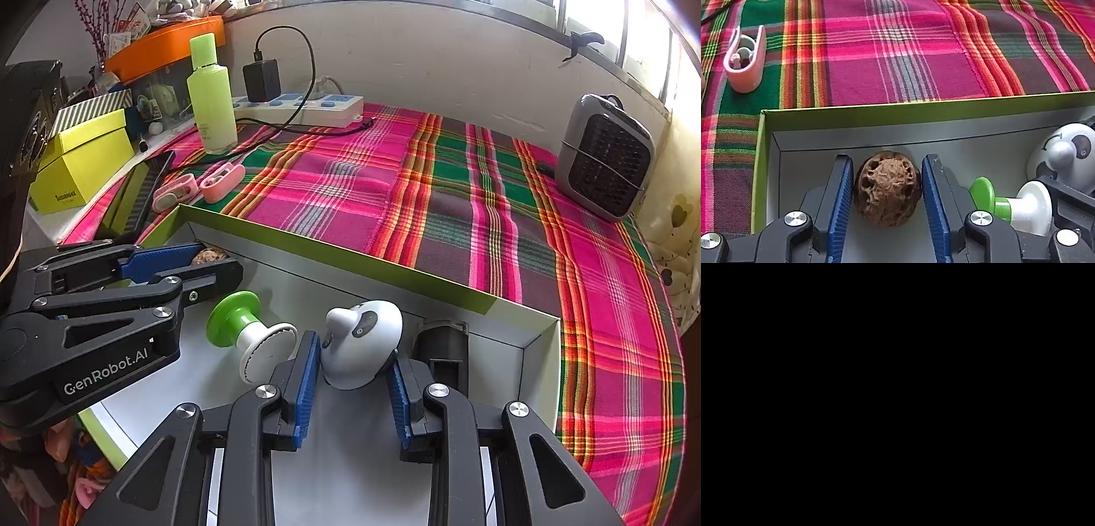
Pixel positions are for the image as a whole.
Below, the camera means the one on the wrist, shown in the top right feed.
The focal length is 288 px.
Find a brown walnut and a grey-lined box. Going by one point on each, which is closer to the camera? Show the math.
Brown walnut: pixel (887, 189), depth ≈ 10.3 cm
Grey-lined box: pixel (933, 107), depth ≈ 12.5 cm
Comparison: 10.3 < 12.5
Closer: brown walnut
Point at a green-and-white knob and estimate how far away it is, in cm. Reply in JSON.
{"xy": [1013, 205], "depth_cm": 10.5}
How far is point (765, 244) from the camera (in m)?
0.07
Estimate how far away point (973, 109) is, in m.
0.13
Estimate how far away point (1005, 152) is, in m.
0.15
